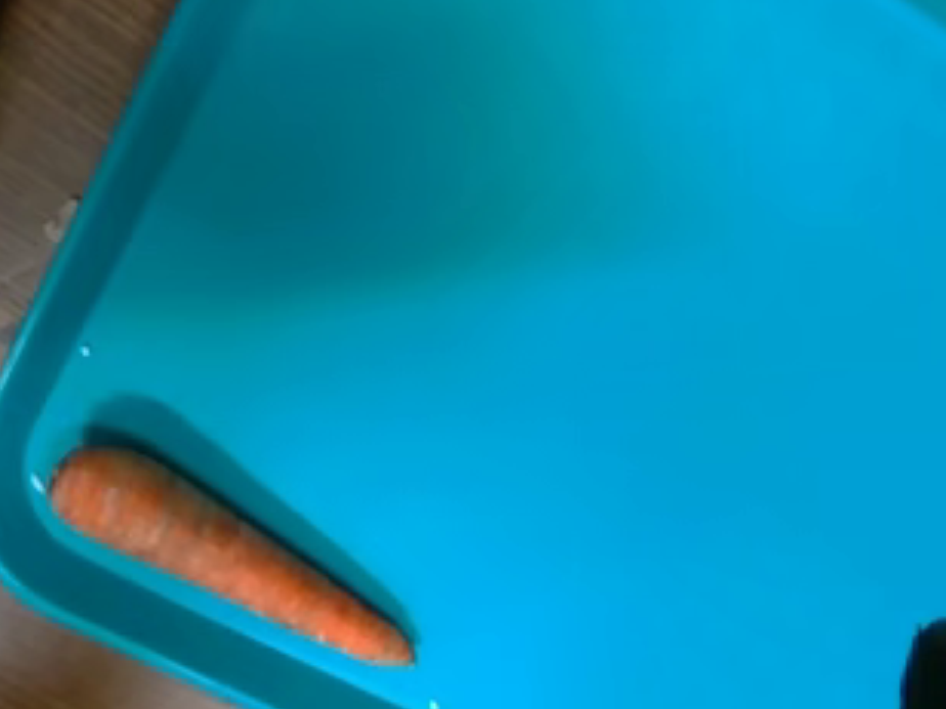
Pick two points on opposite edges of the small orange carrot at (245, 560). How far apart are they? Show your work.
Actual span ≈ 12.4 cm
Endpoints: (58, 467), (407, 641)
Span in pixels = √((407 − 58)² + (641 − 467)²) = 390 px
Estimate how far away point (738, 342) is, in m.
0.299
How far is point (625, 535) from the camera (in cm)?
32.2
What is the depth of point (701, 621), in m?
0.334
